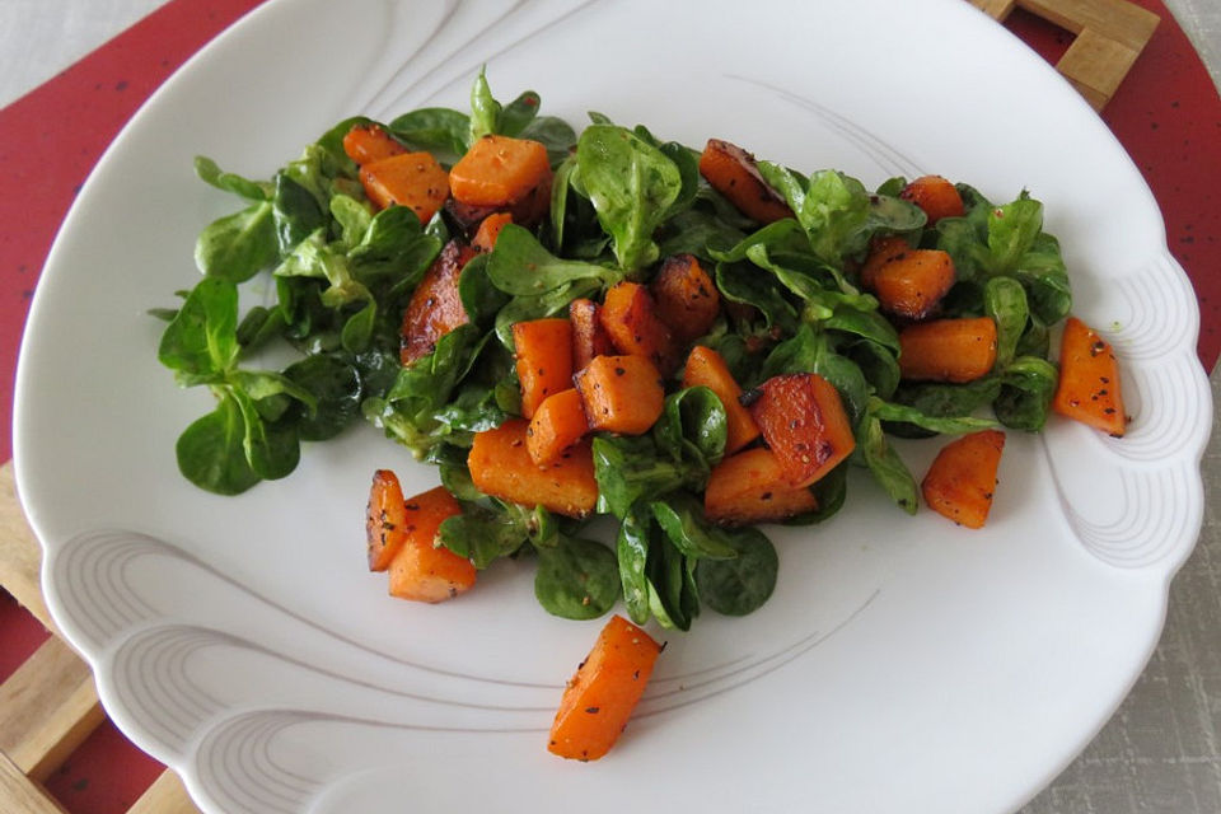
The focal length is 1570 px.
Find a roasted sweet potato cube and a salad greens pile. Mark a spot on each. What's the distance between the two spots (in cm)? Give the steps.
Roasted sweet potato cube: at (603, 692), depth: about 33.9 cm
Salad greens pile: at (555, 270), depth: about 37.1 cm
Offset across the image: about 9.4 cm
Depth offset = 37.1 - 33.9 = 3.2 cm
Straight-line distance = sqrt(offset across the image^2 + depth offset^2) = sqrt(9.4^2 + 3.2^2) = 9.9 cm
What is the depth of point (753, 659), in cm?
35.2
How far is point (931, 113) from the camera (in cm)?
42.2
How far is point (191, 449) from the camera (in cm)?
37.7
